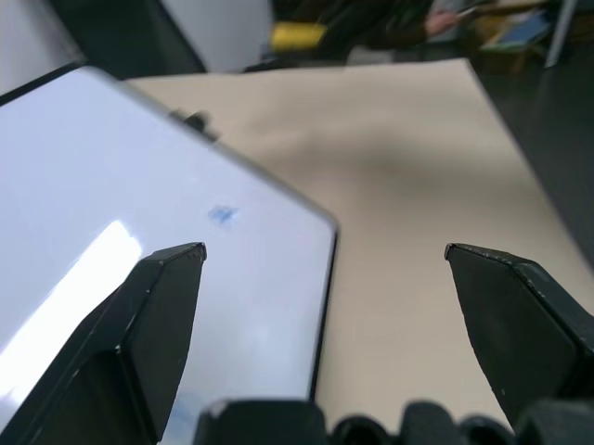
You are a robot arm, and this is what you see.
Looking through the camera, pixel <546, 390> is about 6.5 cm away.
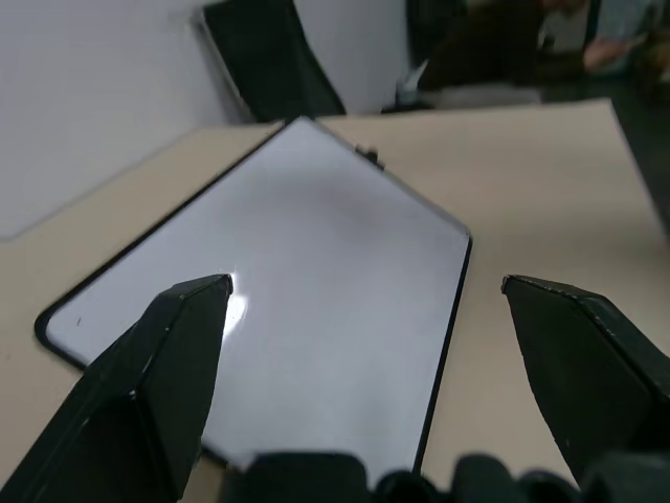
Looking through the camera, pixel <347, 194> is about 34.2 cm away.
